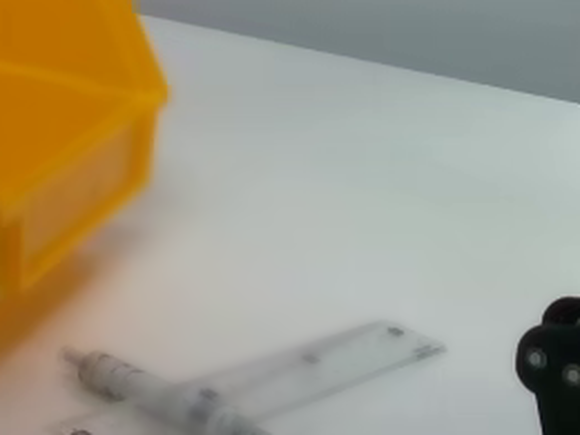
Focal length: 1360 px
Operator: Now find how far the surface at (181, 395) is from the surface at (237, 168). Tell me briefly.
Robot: I'd say 23 centimetres.
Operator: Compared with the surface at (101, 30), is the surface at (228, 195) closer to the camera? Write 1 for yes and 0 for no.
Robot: 0
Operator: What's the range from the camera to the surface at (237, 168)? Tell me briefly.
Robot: That's 63 centimetres.
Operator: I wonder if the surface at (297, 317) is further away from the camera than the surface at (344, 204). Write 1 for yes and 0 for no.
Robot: 0
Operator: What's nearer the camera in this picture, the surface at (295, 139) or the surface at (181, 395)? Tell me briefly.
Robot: Looks like the surface at (181, 395).
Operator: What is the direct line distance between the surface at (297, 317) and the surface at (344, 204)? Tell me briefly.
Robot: 12 centimetres or so.
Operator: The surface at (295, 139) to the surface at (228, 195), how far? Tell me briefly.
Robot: Estimated: 9 centimetres.
